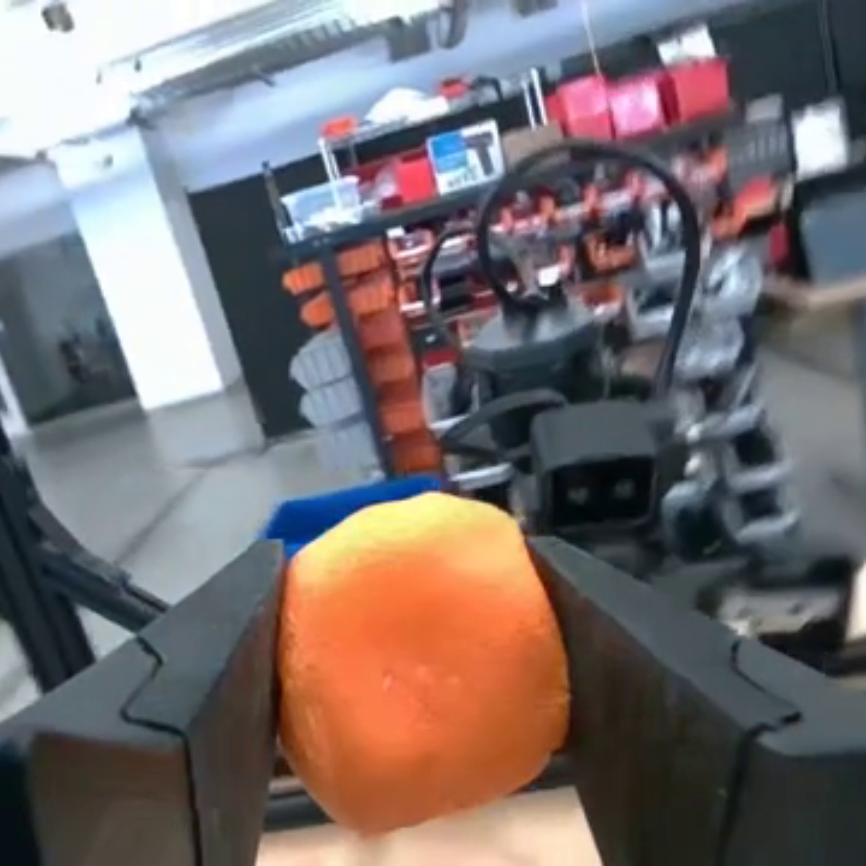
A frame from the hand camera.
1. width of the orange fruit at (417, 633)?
~3.4 centimetres
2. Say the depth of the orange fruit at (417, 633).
~8.9 centimetres
